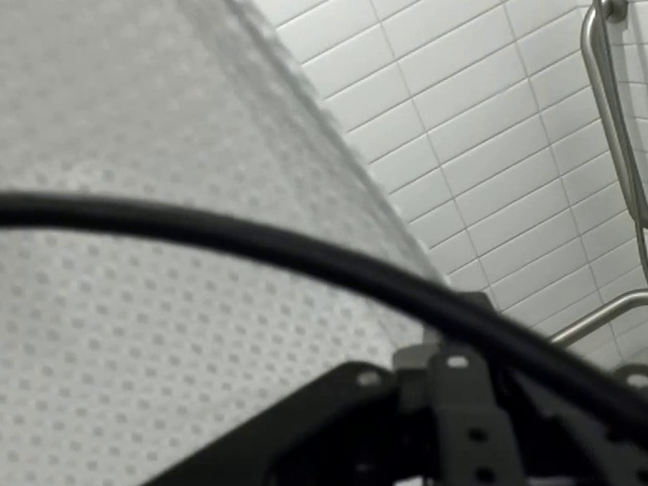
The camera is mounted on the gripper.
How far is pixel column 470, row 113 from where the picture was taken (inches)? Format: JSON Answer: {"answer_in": 47.9}
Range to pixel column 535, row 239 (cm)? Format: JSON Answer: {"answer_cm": 136.6}
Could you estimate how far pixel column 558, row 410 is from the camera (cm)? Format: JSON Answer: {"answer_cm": 10.2}
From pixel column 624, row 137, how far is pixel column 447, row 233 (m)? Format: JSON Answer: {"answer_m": 0.384}
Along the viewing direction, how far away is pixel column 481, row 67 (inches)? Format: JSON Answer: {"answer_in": 46.6}
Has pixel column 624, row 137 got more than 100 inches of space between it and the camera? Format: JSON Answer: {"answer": false}
